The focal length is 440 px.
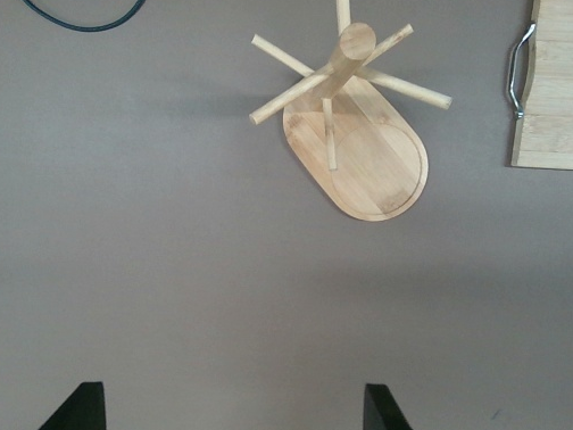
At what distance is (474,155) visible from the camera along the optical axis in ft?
1.992

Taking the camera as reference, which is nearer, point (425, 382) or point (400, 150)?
point (400, 150)

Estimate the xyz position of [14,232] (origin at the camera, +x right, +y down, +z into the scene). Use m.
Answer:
(-0.384, 0.024, 0.597)

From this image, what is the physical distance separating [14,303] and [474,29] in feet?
2.401

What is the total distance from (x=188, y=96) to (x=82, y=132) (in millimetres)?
152

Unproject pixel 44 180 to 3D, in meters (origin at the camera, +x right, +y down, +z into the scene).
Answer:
(-0.333, -0.048, 0.591)

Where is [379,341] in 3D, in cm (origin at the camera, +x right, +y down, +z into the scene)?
(13.3, 18.2, 63.0)

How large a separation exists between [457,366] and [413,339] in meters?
0.078

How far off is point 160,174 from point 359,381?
410 millimetres

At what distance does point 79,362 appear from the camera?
2.031ft

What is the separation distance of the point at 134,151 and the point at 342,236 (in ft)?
1.003

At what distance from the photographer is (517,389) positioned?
0.643m

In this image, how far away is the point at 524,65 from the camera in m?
0.593

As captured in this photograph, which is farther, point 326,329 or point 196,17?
point 326,329

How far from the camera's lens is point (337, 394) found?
0.636 metres

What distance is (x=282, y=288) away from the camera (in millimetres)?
617

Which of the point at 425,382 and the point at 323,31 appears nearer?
the point at 323,31

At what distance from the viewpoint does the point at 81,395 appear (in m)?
0.132

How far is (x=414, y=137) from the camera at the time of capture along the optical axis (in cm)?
59.1

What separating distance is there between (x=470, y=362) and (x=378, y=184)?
294 millimetres

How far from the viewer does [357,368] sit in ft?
2.076
